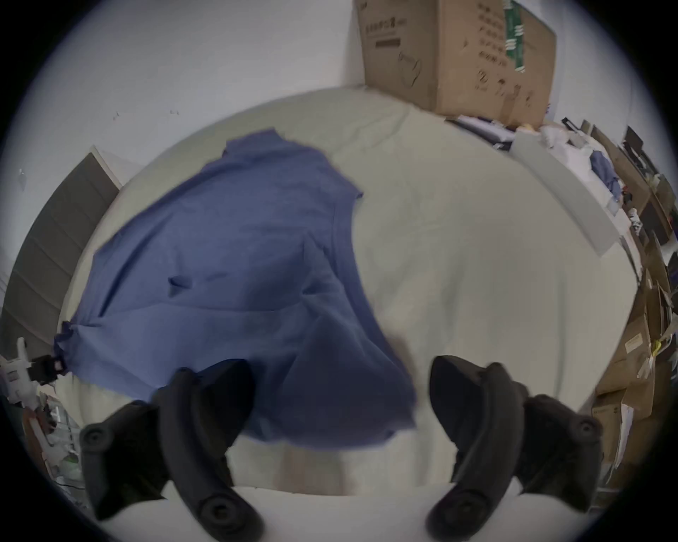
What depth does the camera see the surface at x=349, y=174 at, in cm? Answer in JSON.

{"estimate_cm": 22.9}

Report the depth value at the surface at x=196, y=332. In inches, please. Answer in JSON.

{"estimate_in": 7.4}

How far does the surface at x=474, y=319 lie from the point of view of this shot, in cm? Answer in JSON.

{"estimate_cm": 12.6}

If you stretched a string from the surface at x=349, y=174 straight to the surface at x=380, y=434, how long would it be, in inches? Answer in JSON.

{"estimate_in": 10.6}

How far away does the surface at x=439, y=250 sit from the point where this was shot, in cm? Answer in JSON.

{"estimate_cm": 16.1}

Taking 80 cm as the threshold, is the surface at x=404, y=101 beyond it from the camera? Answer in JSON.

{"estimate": false}

